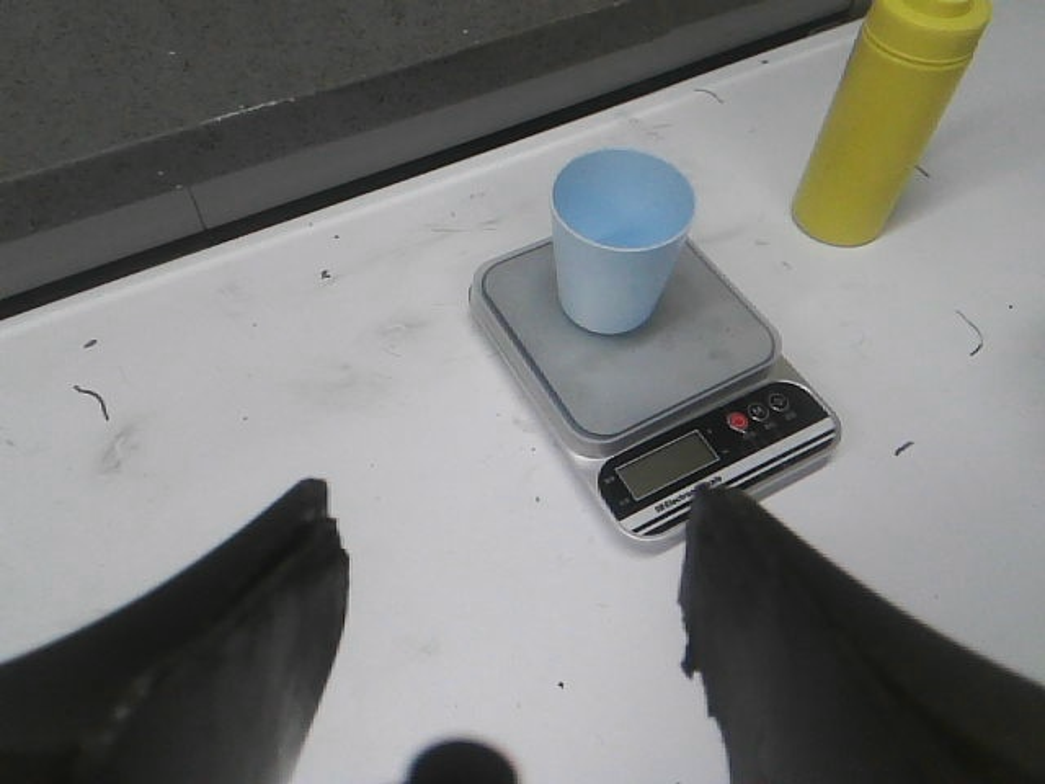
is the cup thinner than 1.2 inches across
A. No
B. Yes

A

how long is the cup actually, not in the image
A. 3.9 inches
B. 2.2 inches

A

